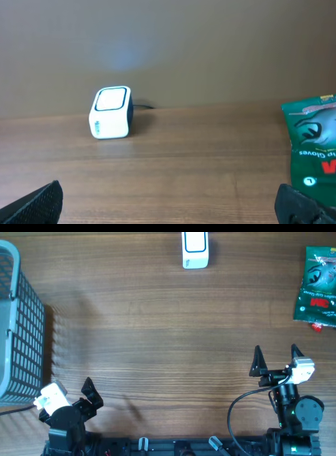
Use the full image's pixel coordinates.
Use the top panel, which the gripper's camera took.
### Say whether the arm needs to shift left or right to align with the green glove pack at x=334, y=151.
Easy: right.

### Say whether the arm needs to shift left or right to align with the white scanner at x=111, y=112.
Easy: left.

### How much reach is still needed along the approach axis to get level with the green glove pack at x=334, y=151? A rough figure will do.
It's 0.23 m.

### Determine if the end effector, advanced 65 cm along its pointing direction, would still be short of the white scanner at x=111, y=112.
nope

